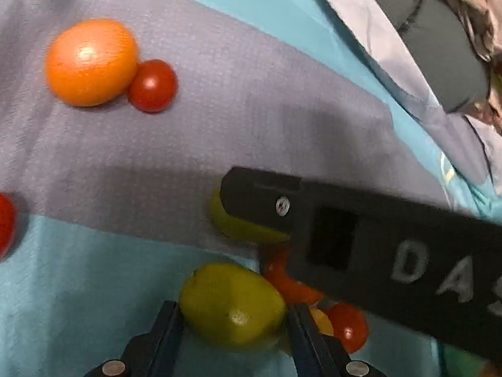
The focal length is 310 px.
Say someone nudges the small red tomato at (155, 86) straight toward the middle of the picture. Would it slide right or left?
right

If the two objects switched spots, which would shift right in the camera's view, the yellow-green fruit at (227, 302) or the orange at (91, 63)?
the orange

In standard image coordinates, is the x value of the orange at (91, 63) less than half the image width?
yes

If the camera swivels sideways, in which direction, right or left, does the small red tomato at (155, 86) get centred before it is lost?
left

